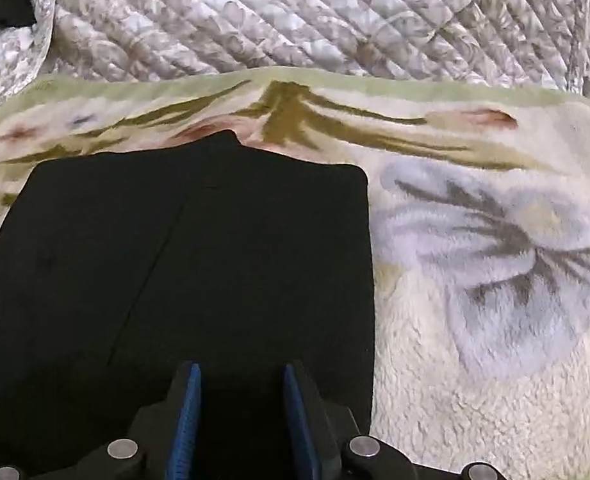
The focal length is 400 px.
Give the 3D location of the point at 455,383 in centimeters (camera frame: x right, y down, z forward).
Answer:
(6.1, 5.1, 13.1)

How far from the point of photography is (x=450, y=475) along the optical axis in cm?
6.9

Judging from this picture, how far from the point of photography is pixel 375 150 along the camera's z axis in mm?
283

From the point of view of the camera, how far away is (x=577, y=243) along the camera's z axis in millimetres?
196

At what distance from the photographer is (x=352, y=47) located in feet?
1.467

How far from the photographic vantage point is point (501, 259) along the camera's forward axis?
0.186 m

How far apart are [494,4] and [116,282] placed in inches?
19.88

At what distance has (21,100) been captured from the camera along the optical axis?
1.381 feet

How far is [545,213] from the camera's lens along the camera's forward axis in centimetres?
21.8

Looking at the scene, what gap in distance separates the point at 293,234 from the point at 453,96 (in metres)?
0.315

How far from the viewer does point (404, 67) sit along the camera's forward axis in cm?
45.2

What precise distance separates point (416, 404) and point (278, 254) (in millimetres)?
78

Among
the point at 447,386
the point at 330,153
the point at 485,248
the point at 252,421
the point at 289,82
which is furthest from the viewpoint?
the point at 289,82

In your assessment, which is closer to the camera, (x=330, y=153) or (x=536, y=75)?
(x=330, y=153)

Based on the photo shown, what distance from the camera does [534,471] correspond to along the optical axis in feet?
0.330

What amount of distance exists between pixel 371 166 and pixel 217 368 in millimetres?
188

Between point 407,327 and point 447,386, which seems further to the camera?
point 407,327

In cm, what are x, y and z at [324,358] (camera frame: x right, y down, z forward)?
(1.0, 3.8, 12.3)

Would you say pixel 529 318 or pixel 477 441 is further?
pixel 529 318

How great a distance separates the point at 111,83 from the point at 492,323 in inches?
20.70

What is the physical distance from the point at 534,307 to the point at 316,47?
1.341 ft

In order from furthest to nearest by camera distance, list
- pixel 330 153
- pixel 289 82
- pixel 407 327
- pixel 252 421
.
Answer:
pixel 289 82 > pixel 330 153 > pixel 407 327 > pixel 252 421

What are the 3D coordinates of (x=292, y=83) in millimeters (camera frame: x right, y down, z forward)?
(1, -164, 393)
